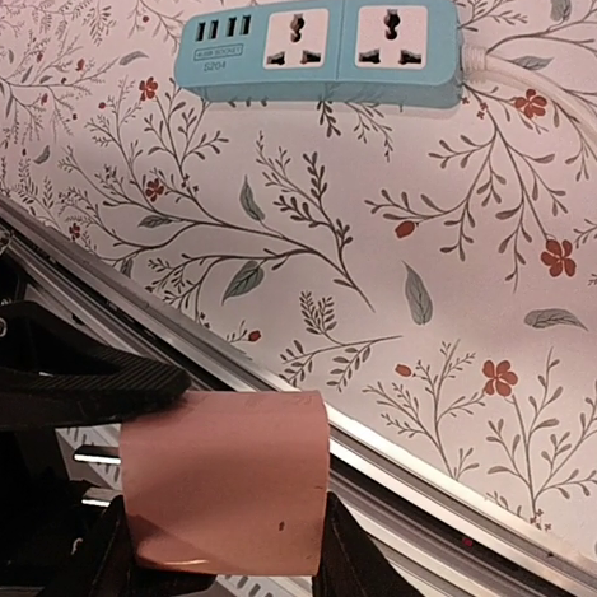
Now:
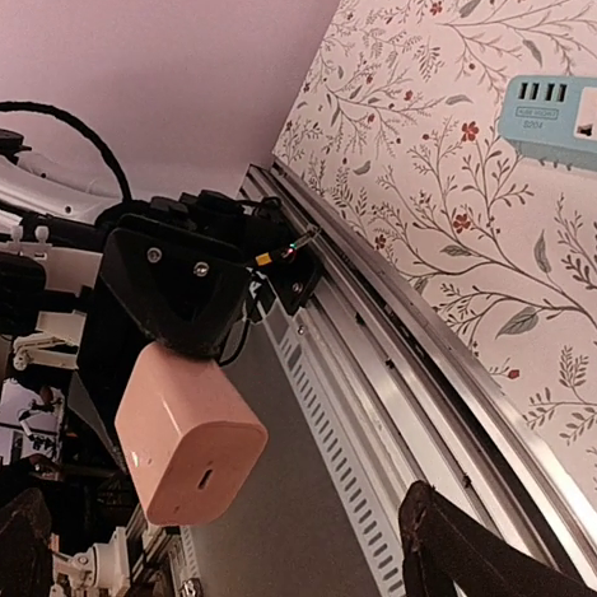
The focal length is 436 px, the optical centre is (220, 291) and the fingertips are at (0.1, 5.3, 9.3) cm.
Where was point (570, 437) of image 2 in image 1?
[340, 382]
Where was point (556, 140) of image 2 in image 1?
[244, 77]
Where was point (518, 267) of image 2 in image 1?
[227, 222]
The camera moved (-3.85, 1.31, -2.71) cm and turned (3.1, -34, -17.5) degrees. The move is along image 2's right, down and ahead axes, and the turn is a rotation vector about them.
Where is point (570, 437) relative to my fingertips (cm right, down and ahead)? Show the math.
Match in image 1: (340, 382)
Lens distortion: too large to triangulate
Depth ≈ 17.8 cm
Right of the camera ≈ 19.6 cm
Down from the camera ≈ 8.1 cm
From the fingertips = (right, down, depth) − fingertips = (19.6, 8.1, 17.8) − (0.1, 5.3, 9.3) = (19.5, 2.8, 8.5) cm
If I closed now, would that point be between the fingertips? no
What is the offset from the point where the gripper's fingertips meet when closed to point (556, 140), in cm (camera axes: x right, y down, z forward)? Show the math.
Match in image 1: (244, 77)
Lens distortion: too large to triangulate
Depth ≈ 19.0 cm
Right of the camera ≈ 19.6 cm
Down from the camera ≈ -8.8 cm
From the fingertips = (right, down, depth) − fingertips = (19.6, -8.8, 19.0) − (0.1, 5.3, 9.3) = (19.5, -14.1, 9.7) cm
If I closed now, would that point be between the fingertips? no
